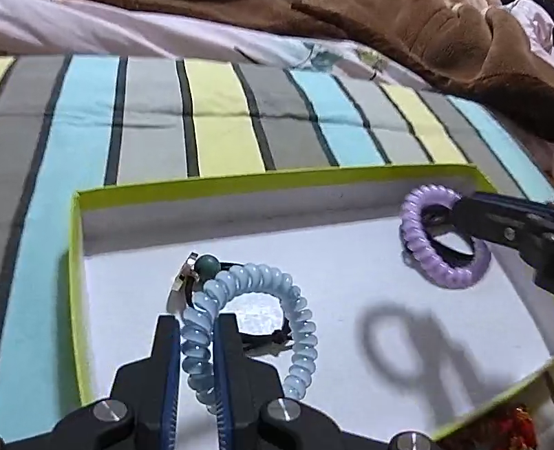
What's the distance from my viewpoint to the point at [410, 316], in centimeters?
about 22.3 cm
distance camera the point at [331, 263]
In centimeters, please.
about 23.4 cm
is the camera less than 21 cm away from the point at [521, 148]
nope
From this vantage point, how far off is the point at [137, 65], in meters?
about 0.337 m
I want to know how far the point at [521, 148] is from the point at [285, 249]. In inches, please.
about 13.2 in
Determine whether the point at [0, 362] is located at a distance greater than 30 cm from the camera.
nope
